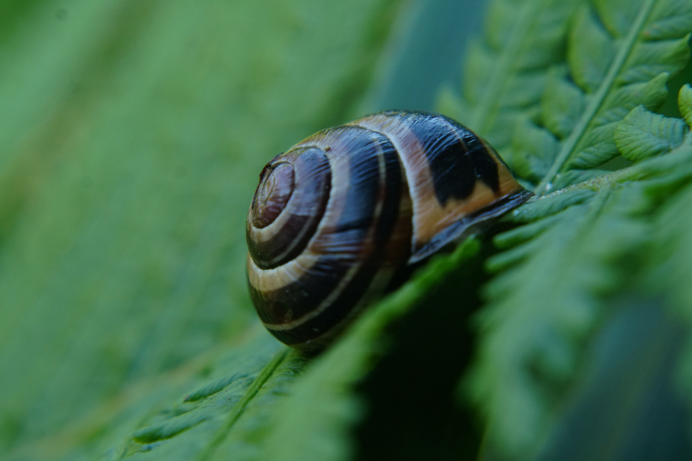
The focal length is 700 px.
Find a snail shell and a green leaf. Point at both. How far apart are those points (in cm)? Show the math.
Snail shell: at (362, 216), depth ≈ 4.9 cm
Green leaf: at (648, 134), depth ≈ 4.6 cm
Difference across the image ≈ 1.9 cm
Depth difference = 4.9 - 4.6 = 0.3 cm
Straight-line distance = √(difference across the image² + depth difference²) = √(1.9² + 0.3²) = 1.9 cm
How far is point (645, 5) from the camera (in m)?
0.053
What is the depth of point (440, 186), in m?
0.051
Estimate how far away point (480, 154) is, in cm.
5.2
